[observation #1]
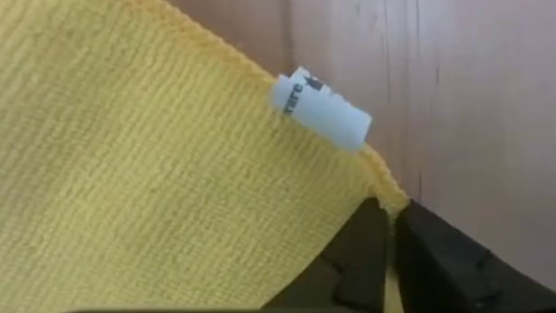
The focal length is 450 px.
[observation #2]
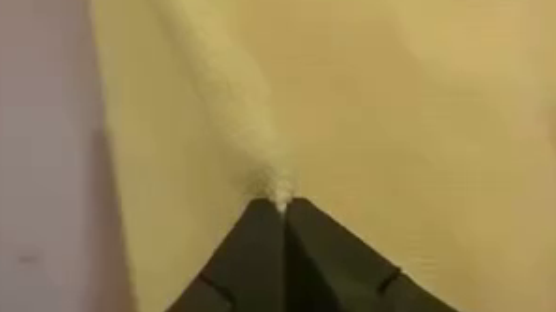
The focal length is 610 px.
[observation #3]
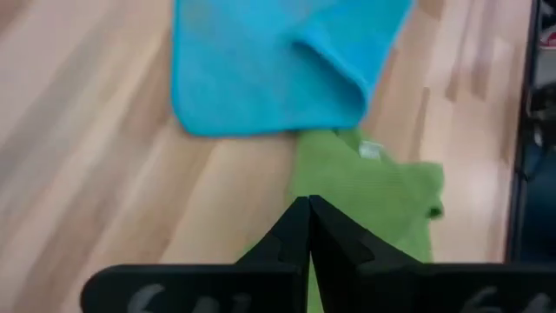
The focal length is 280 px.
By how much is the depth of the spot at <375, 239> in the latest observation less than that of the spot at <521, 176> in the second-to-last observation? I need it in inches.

4 in

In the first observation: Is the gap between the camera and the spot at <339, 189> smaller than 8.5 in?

yes

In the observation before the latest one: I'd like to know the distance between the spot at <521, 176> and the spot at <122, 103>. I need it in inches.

4 in

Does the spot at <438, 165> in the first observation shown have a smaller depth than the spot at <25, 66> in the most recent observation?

yes

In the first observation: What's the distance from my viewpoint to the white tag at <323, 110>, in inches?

4 in

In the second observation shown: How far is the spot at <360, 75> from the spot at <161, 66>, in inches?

2 in

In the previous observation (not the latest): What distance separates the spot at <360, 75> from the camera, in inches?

7 in

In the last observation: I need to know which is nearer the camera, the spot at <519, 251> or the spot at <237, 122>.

the spot at <237, 122>

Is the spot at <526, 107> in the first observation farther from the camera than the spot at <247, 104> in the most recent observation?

no

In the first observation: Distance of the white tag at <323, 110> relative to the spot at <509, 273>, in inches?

2 in

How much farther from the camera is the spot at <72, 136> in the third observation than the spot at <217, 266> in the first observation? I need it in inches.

4 in

